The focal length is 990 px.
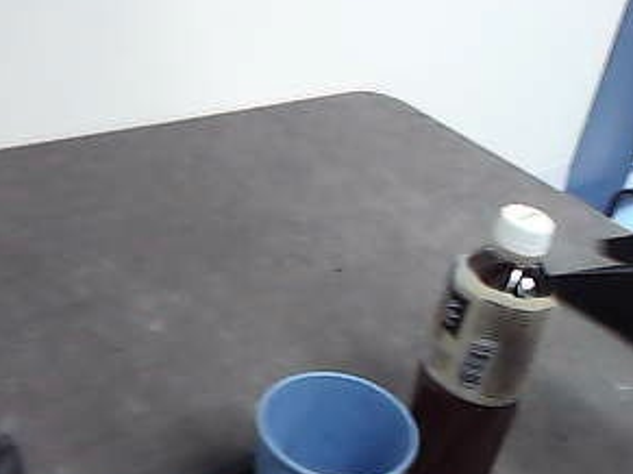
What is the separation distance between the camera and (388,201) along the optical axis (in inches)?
39.88

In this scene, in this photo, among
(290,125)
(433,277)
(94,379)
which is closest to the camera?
(94,379)

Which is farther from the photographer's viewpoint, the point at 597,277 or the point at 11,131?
the point at 11,131

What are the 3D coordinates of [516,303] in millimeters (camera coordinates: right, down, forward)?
(112, 37, 548)

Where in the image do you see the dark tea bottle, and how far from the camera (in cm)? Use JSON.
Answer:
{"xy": [473, 392], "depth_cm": 57.7}

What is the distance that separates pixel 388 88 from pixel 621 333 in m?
0.83

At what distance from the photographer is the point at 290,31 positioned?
1111 millimetres

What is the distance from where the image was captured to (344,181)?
40.36 inches

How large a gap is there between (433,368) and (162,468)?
0.596ft

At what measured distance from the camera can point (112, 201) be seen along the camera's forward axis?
2.918ft

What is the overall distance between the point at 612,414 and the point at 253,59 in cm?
55.5

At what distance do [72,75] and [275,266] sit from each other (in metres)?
0.27

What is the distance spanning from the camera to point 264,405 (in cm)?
51.5

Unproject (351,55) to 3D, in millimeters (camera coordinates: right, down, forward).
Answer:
(43, -223, 1209)

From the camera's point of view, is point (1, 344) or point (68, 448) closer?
point (68, 448)

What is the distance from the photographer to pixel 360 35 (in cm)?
119.9

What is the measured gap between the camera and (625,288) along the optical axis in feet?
1.64

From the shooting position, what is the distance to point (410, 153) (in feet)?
3.72
